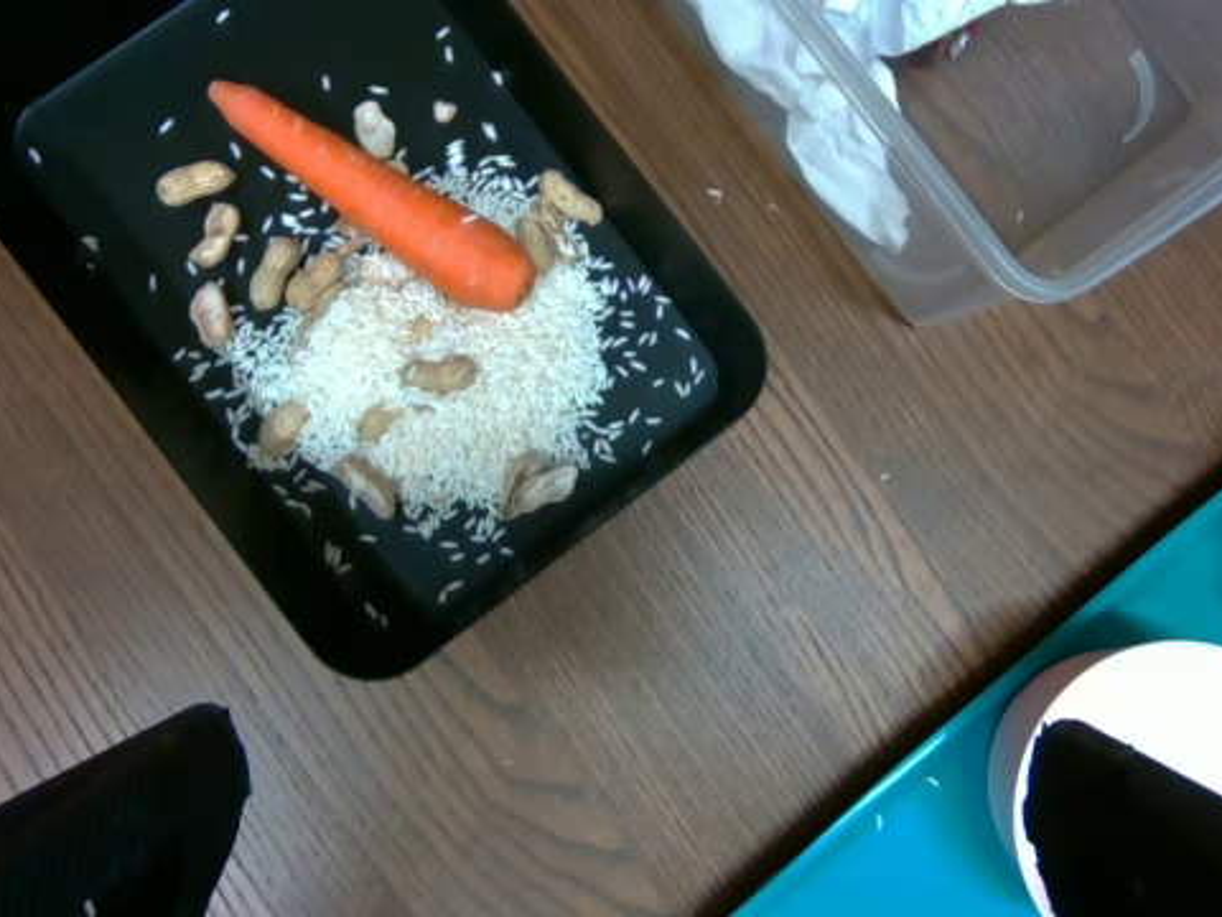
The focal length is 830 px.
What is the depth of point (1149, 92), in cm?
34.5
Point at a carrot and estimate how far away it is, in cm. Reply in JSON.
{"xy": [459, 250], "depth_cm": 28.7}
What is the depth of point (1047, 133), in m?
0.341
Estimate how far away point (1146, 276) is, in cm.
34.1
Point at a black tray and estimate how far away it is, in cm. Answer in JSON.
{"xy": [372, 622], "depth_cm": 30.7}
